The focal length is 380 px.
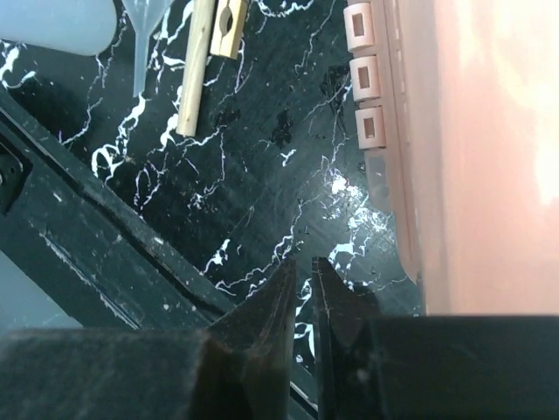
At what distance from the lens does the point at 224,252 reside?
0.324 m

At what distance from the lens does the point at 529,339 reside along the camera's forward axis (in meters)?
0.031

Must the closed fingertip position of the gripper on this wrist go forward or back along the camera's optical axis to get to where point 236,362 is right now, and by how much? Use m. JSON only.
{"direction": "back", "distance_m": 0.104}

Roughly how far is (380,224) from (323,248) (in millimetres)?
48

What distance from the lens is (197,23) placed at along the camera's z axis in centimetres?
27.6

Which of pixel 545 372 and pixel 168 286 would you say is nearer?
pixel 545 372

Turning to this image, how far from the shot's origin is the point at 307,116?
27.4 centimetres

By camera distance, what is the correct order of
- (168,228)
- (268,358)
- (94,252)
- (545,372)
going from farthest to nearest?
1. (94,252)
2. (168,228)
3. (268,358)
4. (545,372)

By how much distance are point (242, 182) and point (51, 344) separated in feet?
0.892

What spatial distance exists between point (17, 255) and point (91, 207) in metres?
0.117

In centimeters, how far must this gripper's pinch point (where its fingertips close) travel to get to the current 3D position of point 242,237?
16.9

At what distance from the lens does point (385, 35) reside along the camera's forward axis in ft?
0.474

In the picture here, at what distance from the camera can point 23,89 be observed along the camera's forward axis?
36.3 cm

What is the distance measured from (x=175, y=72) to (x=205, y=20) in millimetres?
49

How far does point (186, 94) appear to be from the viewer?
0.953ft

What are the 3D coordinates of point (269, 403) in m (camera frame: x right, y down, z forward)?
(-0.002, 0.038, 0.073)

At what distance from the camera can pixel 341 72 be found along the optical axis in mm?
259

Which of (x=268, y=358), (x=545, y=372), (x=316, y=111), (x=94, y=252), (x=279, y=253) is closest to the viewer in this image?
(x=545, y=372)

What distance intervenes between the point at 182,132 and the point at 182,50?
6.3cm

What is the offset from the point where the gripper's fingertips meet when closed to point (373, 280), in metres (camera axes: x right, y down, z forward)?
(0.068, 0.034, 0.133)

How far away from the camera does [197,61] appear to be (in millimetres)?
283

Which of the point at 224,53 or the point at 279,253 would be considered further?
the point at 279,253

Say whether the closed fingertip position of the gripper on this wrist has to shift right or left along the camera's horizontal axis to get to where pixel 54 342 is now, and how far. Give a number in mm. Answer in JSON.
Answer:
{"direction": "left", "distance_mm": 23}

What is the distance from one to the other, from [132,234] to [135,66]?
0.145m

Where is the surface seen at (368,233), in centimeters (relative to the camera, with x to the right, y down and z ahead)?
(6.6, 1.7, 27.6)

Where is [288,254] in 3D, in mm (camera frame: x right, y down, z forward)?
(8, 35, 303)

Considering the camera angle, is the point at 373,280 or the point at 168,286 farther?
the point at 168,286
